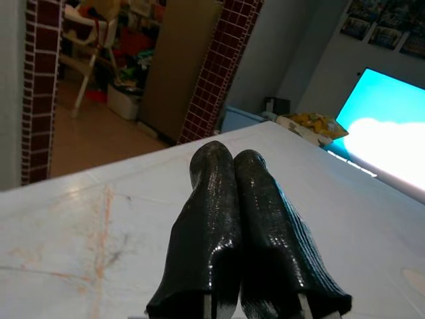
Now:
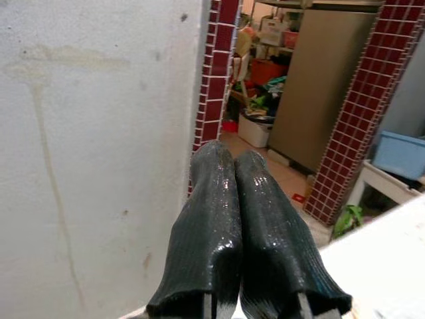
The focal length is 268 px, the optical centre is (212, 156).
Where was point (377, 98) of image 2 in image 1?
[222, 77]
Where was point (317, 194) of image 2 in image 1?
hidden
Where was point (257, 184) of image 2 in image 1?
on the gripper
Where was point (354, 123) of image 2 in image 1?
[205, 98]
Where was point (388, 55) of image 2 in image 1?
[230, 41]
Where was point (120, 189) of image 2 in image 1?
out of view
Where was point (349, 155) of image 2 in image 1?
[202, 126]
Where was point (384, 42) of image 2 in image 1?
[227, 29]
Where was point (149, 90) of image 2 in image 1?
out of view
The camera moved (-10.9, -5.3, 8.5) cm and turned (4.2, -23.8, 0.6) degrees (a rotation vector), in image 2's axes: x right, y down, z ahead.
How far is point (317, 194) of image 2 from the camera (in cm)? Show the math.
Same point in image 1: hidden, so can't triangulate
Depth: about 130.3 cm
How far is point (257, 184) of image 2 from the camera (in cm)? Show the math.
Same point in image 1: it moves with the camera, so can't triangulate
Depth: about 7.1 cm
